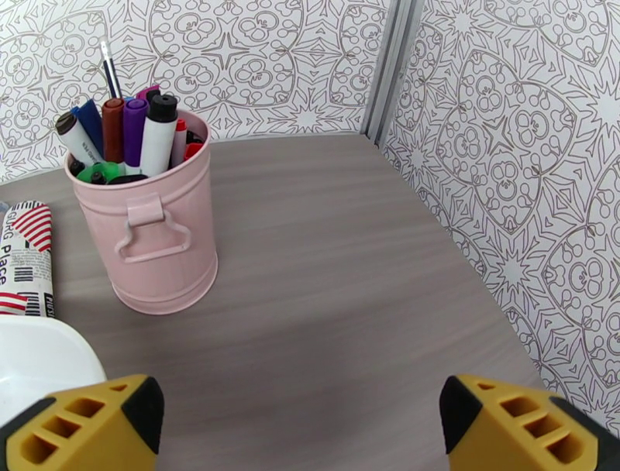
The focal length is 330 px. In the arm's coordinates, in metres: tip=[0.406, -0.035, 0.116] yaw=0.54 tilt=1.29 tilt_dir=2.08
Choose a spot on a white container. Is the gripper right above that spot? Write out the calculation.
White container: at (46, 359)
Spot straight below the gripper: (292, 452)
Offset right in the picture ≈ -0.131 m
Offset up in the picture ≈ 0.009 m
Picture right, in the arm's axes = (cos(yaw), sin(yaw)) = (cos(0.54), sin(0.54)) = (0.858, 0.514)
Picture up, in the arm's axes = (-sin(yaw), cos(yaw)) = (-0.514, 0.858)
Move = offset right × picture right + offset up × picture up = -0.131 × (0.858, 0.514) + 0.009 × (-0.514, 0.858) = (-0.117, -0.060) m
Goal = tip + move = (0.406, -0.035) + (-0.117, -0.060) = (0.289, -0.095) m
Distance to move = √((-0.117)² + (-0.060)²) = 0.131 m
Lined up (within 0.02 m)? 0.131 ≥ 0.02, so no
